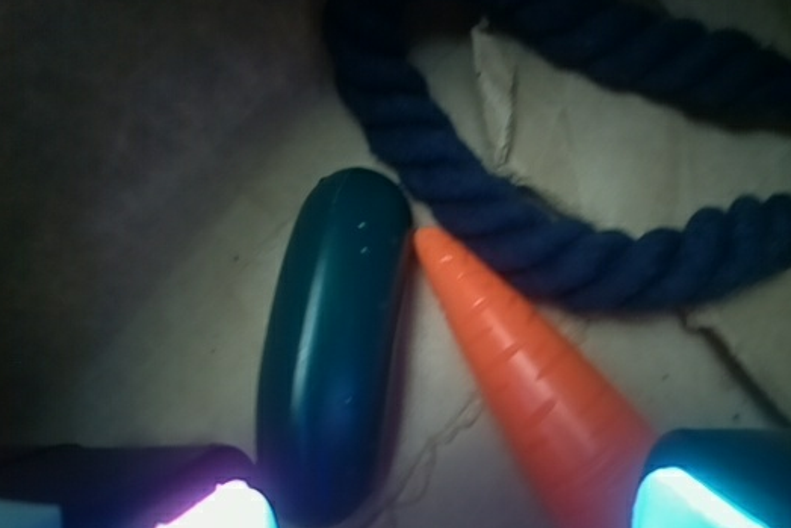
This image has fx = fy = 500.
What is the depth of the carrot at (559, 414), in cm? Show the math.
True size ≈ 2.2 cm
Edge pixels: (511, 445), (608, 383)
Size in the image = √((608 - 511)² + (445 - 383)²) = 115 px
Distance from the camera = focal length × true size / size in the image = 500 × 2.2 / 115 = 9.6 cm
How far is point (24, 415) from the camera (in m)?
0.105
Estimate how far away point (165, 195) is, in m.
0.108
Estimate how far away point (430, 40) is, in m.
0.115
